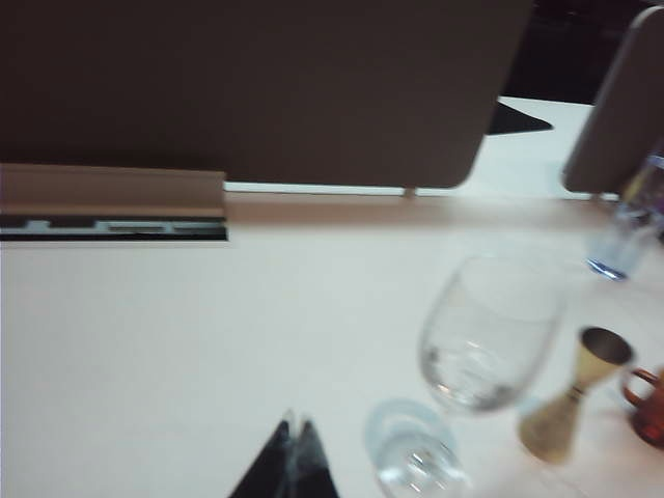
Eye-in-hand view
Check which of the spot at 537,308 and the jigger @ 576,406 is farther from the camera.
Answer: The jigger @ 576,406
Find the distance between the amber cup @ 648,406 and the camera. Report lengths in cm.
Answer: 45.1 cm
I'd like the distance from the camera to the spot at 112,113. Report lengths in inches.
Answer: 23.7 in
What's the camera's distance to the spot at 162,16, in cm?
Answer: 55.4 cm
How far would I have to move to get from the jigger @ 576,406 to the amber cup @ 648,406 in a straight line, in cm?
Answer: 10.9 cm
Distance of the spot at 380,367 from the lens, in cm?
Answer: 47.5 cm
